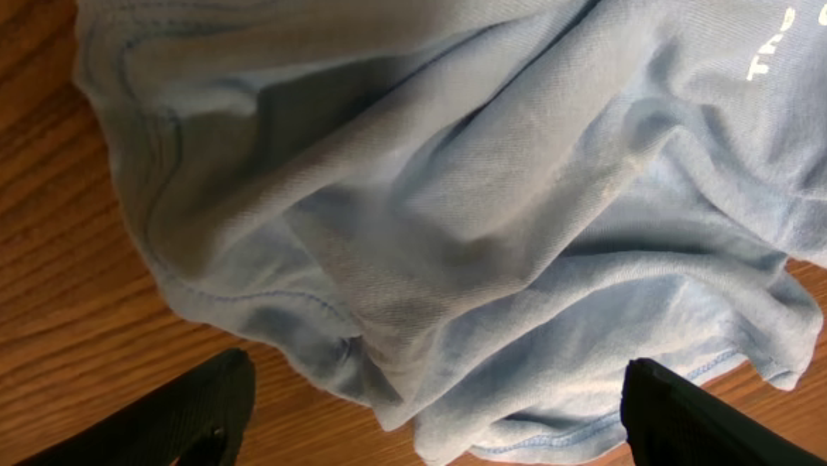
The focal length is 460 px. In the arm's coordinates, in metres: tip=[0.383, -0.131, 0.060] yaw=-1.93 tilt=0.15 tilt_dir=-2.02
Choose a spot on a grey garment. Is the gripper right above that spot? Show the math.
Grey garment: at (483, 168)
Going straight down, the gripper lands at: (412, 237)
Error right in the picture ≈ 0.023 m
Error up in the picture ≈ 0.022 m
Picture right, in the arm's axes = (cos(yaw), sin(yaw)) = (cos(-1.93), sin(-1.93)) = (-0.352, -0.936)
Picture up, in the arm's axes = (-sin(yaw), cos(yaw)) = (0.936, -0.352)
Move = error right × picture right + error up × picture up = 0.023 × (-0.352, -0.936) + 0.022 × (0.936, -0.352) = (0.012, -0.029) m
Goal = tip + move = (0.383, -0.131) + (0.012, -0.029) = (0.395, -0.160) m
Length of the move = √(0.012² + (-0.029)²) = 0.031 m
Lined up (within 0.02 m)? 0.031 ≥ 0.02, so no
